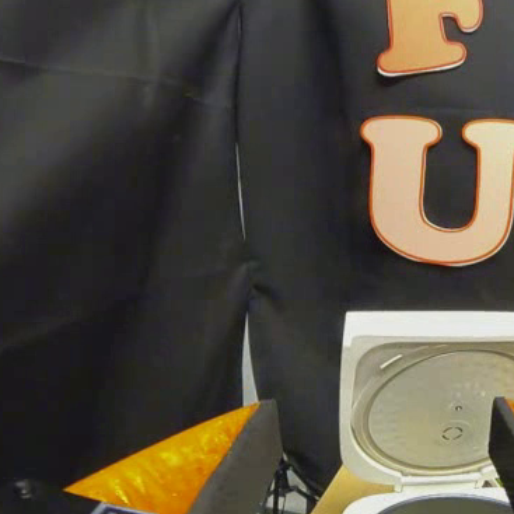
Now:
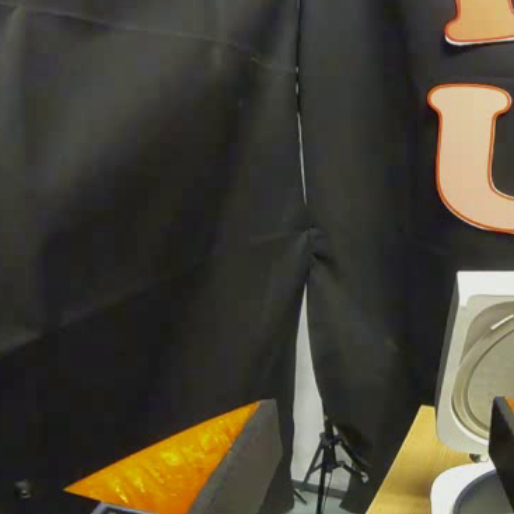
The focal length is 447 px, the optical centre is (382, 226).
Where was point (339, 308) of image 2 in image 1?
[281, 337]
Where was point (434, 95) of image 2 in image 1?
[367, 128]
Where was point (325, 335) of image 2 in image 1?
[268, 362]
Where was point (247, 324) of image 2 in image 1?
[184, 353]
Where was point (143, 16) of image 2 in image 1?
[75, 56]
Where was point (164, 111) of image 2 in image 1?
[94, 149]
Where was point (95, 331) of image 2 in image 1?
[31, 358]
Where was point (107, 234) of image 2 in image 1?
[39, 268]
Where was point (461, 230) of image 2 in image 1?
[395, 262]
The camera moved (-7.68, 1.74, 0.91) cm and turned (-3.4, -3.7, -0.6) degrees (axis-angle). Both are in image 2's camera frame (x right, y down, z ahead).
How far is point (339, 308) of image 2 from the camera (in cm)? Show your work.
In image 1: (281, 337)
Lens distortion: too large to triangulate
Depth ≈ 101.6 cm
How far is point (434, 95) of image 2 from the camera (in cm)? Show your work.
In image 1: (367, 128)
Lens distortion: too large to triangulate
Depth ≈ 84.4 cm
